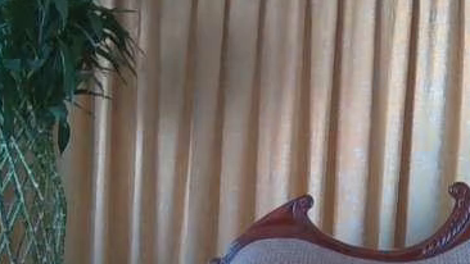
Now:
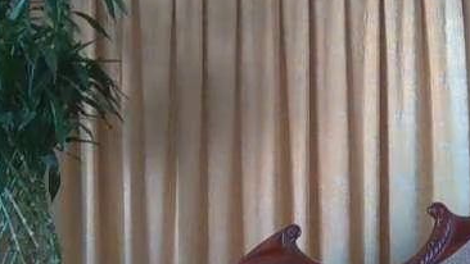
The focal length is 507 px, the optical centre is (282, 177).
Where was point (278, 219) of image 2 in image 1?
[291, 188]
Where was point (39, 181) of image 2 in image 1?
[47, 133]
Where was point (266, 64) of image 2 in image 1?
[290, 26]
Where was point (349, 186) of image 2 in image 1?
[369, 159]
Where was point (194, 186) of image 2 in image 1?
[208, 149]
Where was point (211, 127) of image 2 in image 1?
[229, 89]
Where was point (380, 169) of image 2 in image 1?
[402, 144]
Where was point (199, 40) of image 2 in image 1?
out of view
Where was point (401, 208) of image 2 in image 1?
[421, 186]
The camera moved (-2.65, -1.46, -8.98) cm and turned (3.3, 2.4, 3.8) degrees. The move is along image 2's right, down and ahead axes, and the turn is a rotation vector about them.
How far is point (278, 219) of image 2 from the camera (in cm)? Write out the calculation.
Match in image 1: (291, 188)
Lens distortion: small
With the camera's turn undone = (291, 188) rotated by (-3.3, -2.4, -3.8) degrees = (271, 217)
Disparity in x = 271 - 278 = -7 px, too small to triangulate
Depth ≈ 248.1 cm
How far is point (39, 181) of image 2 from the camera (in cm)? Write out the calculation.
Match in image 1: (47, 133)
Lens distortion: small
With the camera's turn undone = (47, 133) rotated by (-3.3, -2.4, -3.8) degrees = (20, 178)
Disparity in x = 20 - 39 = -19 px
Pixels from centre = 20 - 282 = -262 px
Depth = (focal length × move right - pixels from centre × move ahead) / disparity = (507 × (-2.65) - (-262) × (-8.98)) / (-19) = (-1343.55 - 2352.76) / (-19) = -3696.31 / (-19) = 194.5 cm
